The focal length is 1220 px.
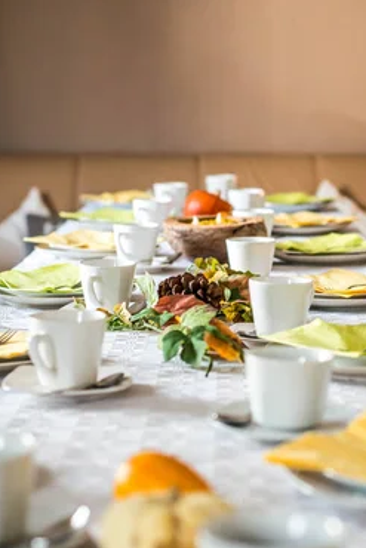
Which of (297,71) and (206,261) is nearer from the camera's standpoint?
(206,261)

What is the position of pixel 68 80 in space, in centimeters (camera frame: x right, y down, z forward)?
(-45, -76, 483)

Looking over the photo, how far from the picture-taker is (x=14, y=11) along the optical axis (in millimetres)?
4789

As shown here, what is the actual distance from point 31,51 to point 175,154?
0.70 m

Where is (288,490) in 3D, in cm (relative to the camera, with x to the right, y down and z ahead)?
(8, 16, 92)

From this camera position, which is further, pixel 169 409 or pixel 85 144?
pixel 85 144

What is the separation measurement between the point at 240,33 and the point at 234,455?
3950 millimetres

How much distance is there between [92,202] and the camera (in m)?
3.50

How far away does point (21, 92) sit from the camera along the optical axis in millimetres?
4843

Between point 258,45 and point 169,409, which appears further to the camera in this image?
point 258,45

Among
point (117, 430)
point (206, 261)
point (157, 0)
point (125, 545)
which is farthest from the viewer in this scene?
point (157, 0)

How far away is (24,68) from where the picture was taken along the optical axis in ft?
15.8

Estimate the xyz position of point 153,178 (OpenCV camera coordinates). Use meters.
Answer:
(-0.11, -0.36, 4.56)

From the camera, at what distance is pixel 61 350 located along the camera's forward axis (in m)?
1.21

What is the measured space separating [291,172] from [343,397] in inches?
135

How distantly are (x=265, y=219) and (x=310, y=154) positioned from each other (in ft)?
8.02

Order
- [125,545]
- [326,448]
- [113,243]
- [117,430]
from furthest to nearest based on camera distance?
1. [113,243]
2. [117,430]
3. [326,448]
4. [125,545]

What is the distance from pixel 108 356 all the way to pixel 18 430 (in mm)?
342

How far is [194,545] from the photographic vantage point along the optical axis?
0.74 m

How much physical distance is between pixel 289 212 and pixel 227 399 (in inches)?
82.1

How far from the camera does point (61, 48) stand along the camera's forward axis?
4814mm

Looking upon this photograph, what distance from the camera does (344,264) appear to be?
2.33 metres

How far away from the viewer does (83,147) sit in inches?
191
